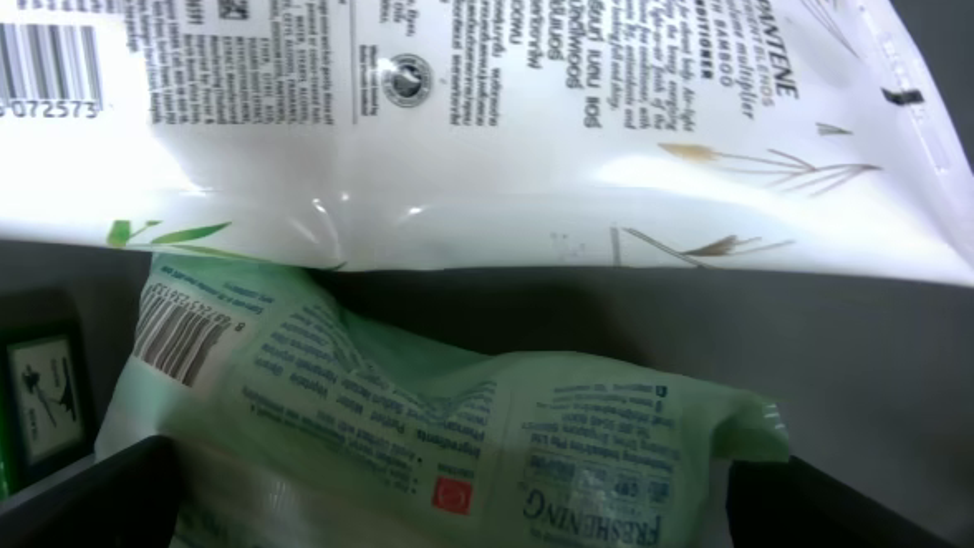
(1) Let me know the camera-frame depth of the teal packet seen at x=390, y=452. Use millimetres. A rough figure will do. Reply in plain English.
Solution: I'd say 86 mm.
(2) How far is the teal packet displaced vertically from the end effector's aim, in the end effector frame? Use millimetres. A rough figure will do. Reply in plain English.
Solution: Should be 10 mm up.
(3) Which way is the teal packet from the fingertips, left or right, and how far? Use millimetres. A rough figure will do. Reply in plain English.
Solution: Looks like 8 mm to the left.
